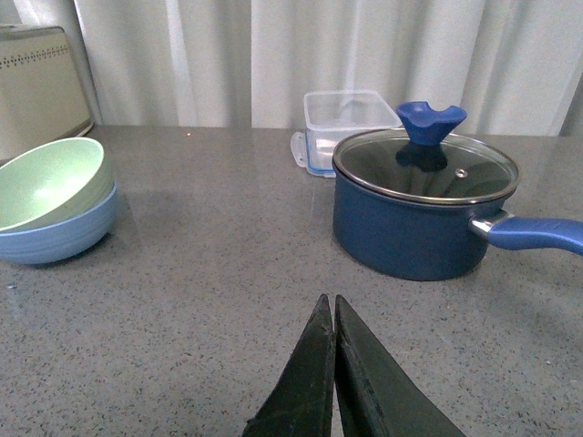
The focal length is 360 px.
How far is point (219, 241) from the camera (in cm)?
38.2
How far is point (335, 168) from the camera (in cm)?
33.9
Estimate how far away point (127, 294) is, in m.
0.32
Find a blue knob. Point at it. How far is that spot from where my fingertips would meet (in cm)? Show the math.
Where the fingertips would meet: pixel (320, 304), depth ≈ 10.0 cm
Blue knob: pixel (428, 125), depth ≈ 30.8 cm
Forward = object depth − fingertip depth = 30.8 − 10.0 = 20.8 cm
Right of the fingertips ≈ 10.9 cm
Down from the fingertips ≈ -10.6 cm
Total distance = √(forward² + right² + down²) = √(20.8² + 10.9² + (-10.6)²) = 25.8 cm
